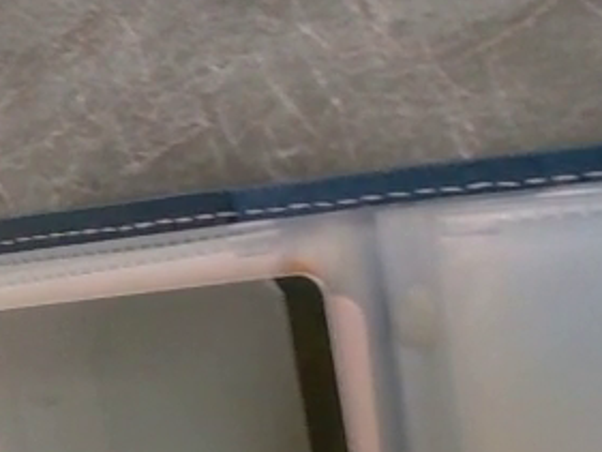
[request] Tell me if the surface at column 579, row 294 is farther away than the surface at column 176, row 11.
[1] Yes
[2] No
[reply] 2
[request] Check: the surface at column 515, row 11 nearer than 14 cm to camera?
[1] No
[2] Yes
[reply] 2
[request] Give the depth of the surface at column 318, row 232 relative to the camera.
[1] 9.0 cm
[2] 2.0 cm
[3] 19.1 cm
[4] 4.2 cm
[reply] 1
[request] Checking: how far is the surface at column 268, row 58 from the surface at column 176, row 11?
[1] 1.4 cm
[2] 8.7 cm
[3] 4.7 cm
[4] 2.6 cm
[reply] 1
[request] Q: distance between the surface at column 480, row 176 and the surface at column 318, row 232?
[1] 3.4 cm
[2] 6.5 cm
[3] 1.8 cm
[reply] 3
